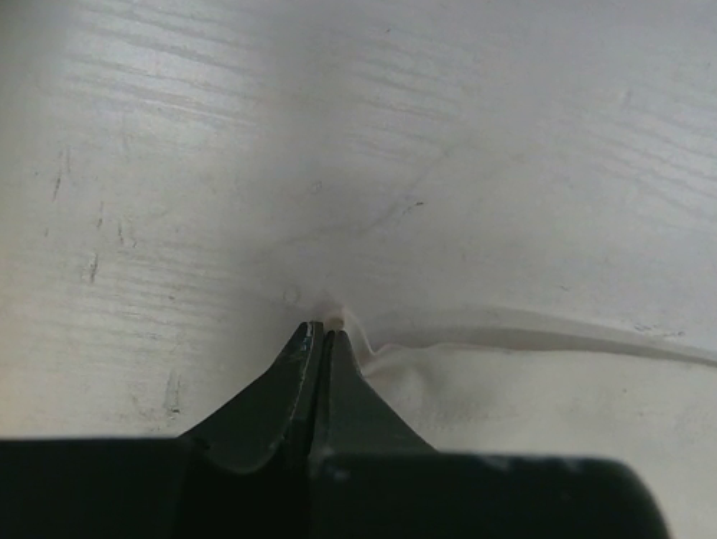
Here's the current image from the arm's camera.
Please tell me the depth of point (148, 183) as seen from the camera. 13.7 cm
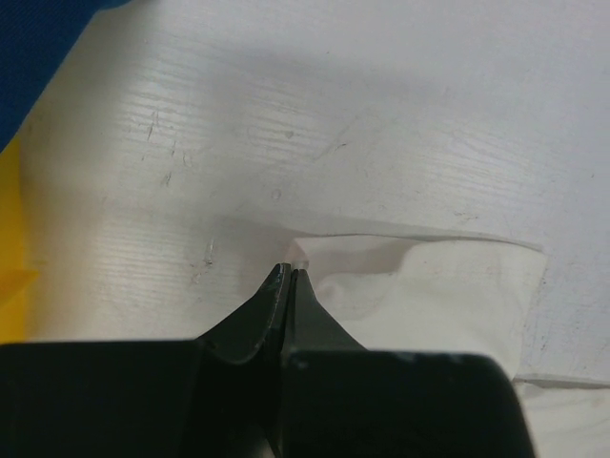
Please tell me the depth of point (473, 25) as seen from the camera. 17.8 cm
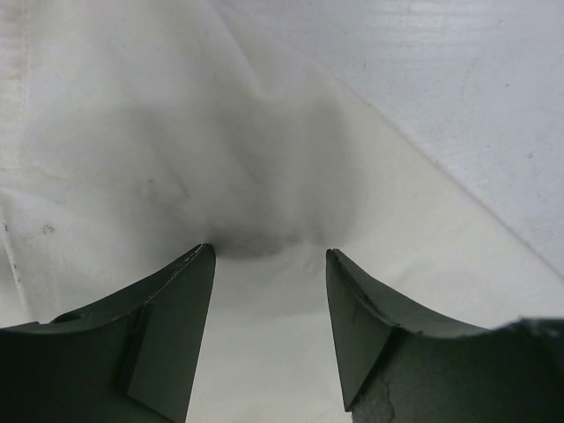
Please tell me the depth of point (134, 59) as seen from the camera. 12.0 cm
